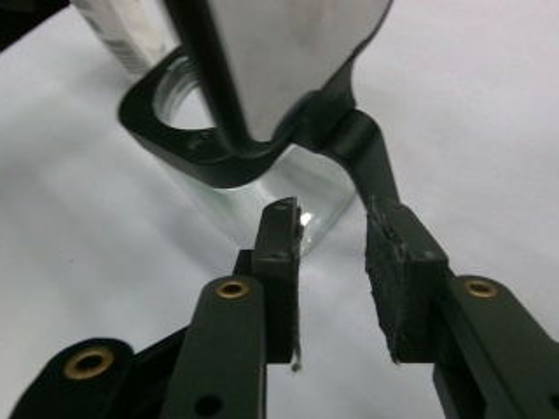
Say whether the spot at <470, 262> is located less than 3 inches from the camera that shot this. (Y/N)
N
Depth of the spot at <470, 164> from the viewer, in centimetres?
18.2 centimetres
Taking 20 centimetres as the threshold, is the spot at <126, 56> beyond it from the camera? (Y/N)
Y
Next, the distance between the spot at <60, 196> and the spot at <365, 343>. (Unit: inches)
8.9 inches
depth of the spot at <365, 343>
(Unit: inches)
6.0 inches
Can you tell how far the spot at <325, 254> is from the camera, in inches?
7.1 inches
